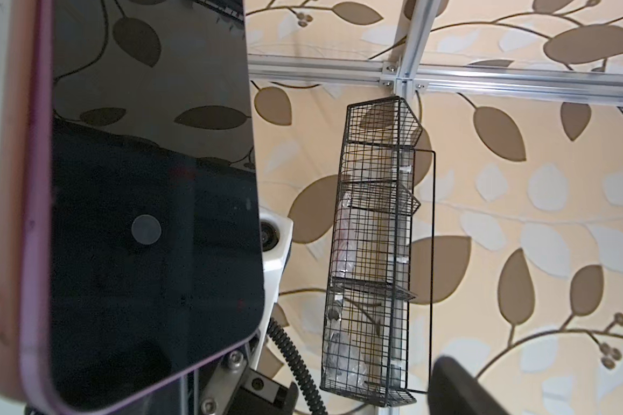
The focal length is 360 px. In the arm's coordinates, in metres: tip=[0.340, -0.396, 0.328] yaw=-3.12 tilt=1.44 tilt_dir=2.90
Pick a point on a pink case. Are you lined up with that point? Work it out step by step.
Pink case: at (35, 365)
Spot straight below the gripper: (213, 365)
Error right in the image ≈ -0.017 m
Error up in the image ≈ 0.035 m
Image right, in the arm's axes = (cos(yaw), sin(yaw)) = (cos(-3.12), sin(-3.12)) = (-1.000, -0.022)
Image up, in the arm's axes = (-sin(yaw), cos(yaw)) = (0.022, -1.000)
Move = error right × image right + error up × image up = -0.017 × (-1.000, -0.022) + 0.035 × (0.022, -1.000) = (0.018, -0.035) m
Goal = tip + move = (0.340, -0.396) + (0.018, -0.035) = (0.358, -0.431) m
Distance to move = √(0.018² + (-0.035)²) = 0.039 m
Lined up (within 0.02 m)? 0.039 ≥ 0.02, so no
